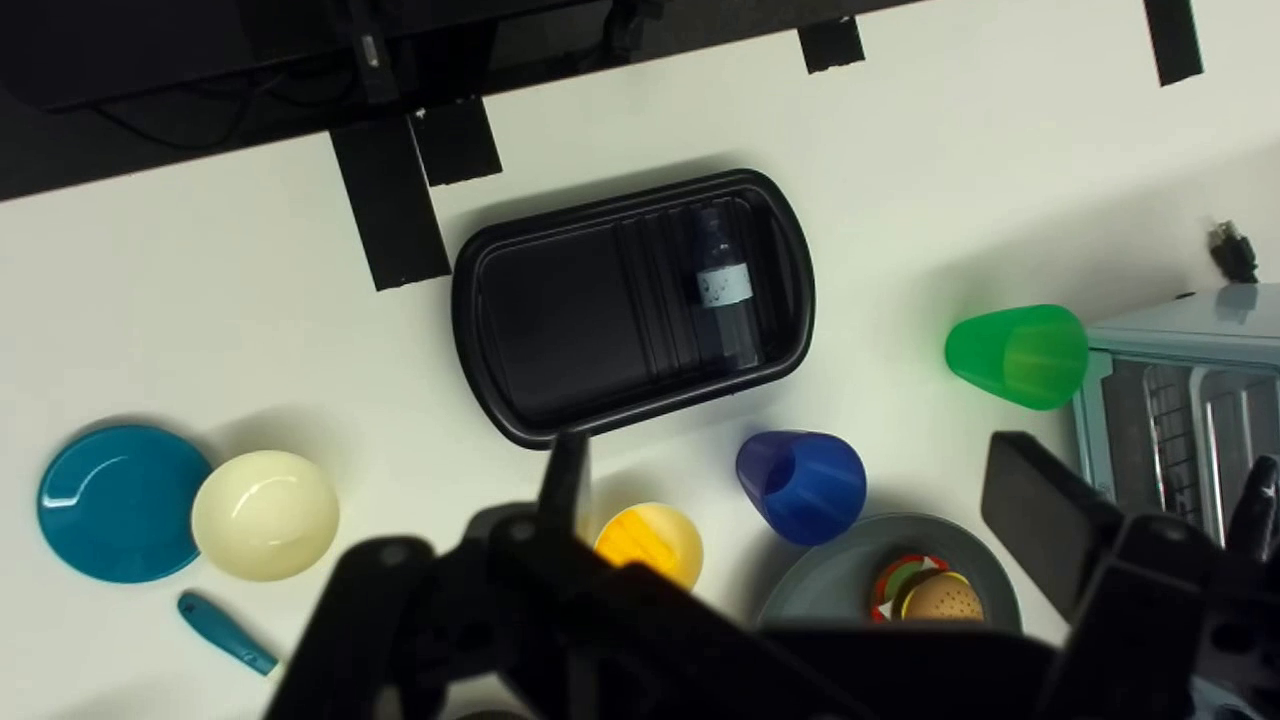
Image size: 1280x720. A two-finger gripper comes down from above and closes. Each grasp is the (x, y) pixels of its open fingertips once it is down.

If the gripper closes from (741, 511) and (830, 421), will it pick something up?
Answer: Yes

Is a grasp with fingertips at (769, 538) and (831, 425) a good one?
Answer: Yes

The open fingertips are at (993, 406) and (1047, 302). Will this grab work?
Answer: Yes

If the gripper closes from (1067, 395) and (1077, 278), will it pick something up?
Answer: No

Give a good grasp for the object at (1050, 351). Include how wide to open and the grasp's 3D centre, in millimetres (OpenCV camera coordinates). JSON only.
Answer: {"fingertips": [[1010, 413], [1029, 294]], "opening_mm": 90, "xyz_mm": [282, -6, 548]}

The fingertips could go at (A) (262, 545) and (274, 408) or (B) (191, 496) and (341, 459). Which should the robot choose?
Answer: B

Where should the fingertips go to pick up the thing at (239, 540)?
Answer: [[189, 506], [332, 451]]

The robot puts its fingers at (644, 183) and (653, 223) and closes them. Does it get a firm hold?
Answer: Yes

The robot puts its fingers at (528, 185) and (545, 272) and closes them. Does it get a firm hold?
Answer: No

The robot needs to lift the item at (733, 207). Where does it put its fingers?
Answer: [[654, 372], [666, 421]]

